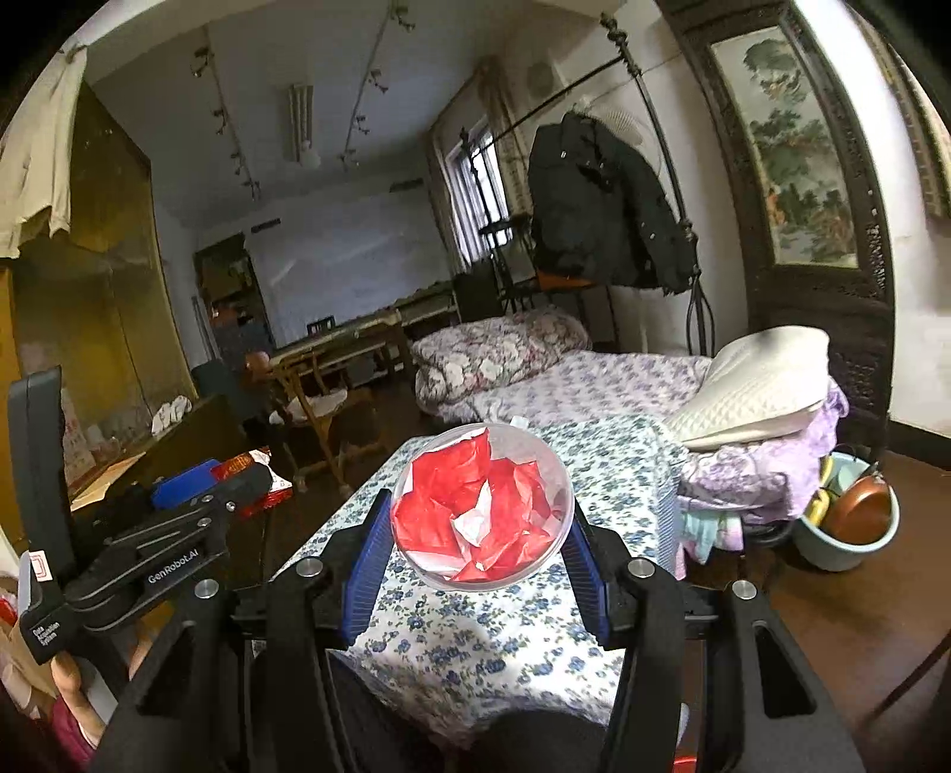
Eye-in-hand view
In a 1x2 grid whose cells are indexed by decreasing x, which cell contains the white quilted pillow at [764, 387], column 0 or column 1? Column 0.
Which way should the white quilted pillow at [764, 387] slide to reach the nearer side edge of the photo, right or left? Right.
